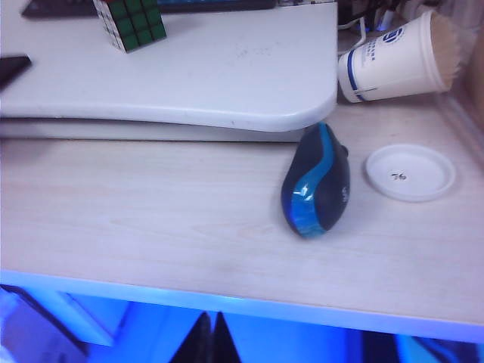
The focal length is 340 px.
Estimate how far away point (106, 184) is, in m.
0.342
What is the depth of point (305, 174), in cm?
23.6
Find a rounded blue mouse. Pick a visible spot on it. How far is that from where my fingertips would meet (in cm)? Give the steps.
Where the fingertips would meet: pixel (214, 314), depth ≈ 9.6 cm
Rounded blue mouse: pixel (316, 182), depth ≈ 23.2 cm
Forward = object depth - fingertip depth = 23.2 - 9.6 = 13.6 cm
Right of the fingertips ≈ 5.6 cm
Down from the fingertips ≈ -3.6 cm
Total distance = sqrt(forward^2 + right^2 + down^2) = sqrt(13.6^2 + 5.6^2 + (-3.6)^2) = 15.1 cm
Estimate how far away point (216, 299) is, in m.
0.242
